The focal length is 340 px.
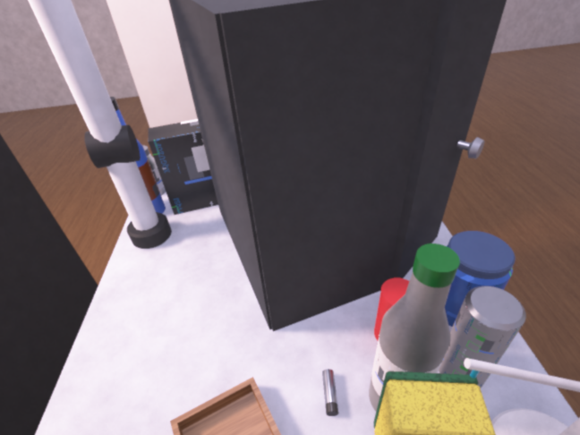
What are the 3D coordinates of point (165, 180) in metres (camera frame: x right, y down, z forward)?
(-0.236, -0.069, 0.654)

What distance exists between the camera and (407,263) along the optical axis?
0.518m

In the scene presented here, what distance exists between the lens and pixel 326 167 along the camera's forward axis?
0.349 m

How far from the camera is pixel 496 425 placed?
1.160 feet

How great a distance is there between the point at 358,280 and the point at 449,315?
0.125 m

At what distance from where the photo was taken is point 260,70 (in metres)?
0.271

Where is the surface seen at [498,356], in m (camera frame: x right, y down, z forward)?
(0.213, 0.142, 0.345)

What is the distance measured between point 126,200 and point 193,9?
0.356 m

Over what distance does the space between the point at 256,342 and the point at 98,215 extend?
1852mm

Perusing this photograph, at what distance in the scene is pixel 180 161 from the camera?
0.643m

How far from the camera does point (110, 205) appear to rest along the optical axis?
2045 mm

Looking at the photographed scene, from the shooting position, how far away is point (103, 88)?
482mm

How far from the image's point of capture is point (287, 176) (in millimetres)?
337

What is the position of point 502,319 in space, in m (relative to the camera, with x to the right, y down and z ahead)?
(0.199, 0.095, 0.319)

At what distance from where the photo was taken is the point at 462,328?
0.348 metres

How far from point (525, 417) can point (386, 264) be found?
225 mm

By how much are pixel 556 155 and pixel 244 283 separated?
7.968 ft

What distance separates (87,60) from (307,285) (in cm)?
40.7
